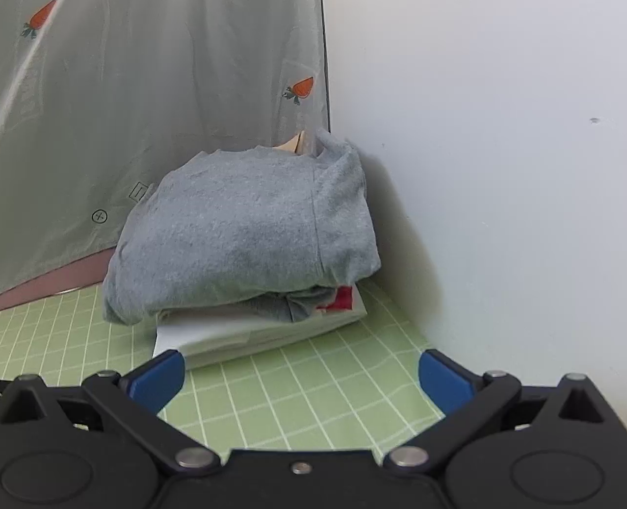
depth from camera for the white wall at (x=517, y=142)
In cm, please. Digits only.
24.6
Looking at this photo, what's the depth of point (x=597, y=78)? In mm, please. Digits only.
159
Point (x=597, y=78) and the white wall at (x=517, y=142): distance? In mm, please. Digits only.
92
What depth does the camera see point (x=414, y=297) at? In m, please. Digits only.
0.446
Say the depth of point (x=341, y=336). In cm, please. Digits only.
49.3
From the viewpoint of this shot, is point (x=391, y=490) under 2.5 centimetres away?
no
